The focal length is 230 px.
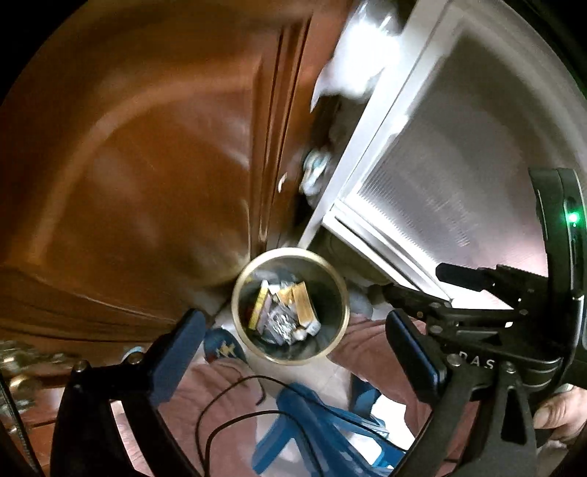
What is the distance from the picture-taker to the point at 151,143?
89 mm

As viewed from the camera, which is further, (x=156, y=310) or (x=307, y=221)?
(x=307, y=221)

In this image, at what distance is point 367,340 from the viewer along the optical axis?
1.264 feet

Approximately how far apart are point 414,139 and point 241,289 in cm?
38.5

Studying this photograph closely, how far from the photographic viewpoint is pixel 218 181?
17.1 cm

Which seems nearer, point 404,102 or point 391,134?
point 404,102

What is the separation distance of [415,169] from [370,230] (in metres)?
0.119

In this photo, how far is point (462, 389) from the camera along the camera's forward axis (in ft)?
0.153

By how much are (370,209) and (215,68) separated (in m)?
0.255

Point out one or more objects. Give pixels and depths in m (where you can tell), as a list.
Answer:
- blue plastic stool (319, 429): 0.367 m
- white-framed ribbed glass door (440, 184)
- brown wooden cabinet door (147, 165): 0.097 m
- round bin (242, 279): 0.436 m

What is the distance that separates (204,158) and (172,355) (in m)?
0.122

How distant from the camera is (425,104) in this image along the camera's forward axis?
141 millimetres

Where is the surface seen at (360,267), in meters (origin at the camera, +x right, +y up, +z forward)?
(0.146, -0.040, 0.465)

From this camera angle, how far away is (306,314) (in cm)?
54.2

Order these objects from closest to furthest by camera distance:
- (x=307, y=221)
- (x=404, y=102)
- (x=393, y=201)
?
(x=404, y=102) < (x=393, y=201) < (x=307, y=221)

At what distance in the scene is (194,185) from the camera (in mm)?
149

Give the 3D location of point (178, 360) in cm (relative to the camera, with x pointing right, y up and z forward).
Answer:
(-4.7, -4.6, 7.6)

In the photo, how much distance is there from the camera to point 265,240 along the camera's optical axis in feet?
1.442
